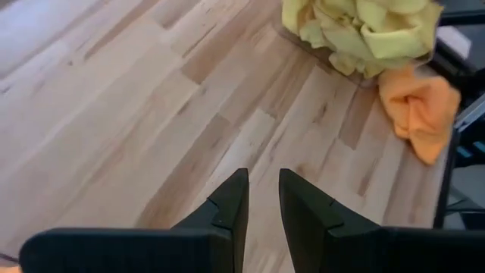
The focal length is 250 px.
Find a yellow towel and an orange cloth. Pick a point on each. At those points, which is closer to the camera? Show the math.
Yellow towel: pixel (376, 31), depth ~ 36.8 cm
Orange cloth: pixel (420, 99), depth ~ 42.9 cm
Comparison: 36.8 < 42.9
Closer: yellow towel
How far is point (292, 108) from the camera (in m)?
0.399
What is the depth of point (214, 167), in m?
0.333
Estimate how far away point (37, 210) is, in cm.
26.1
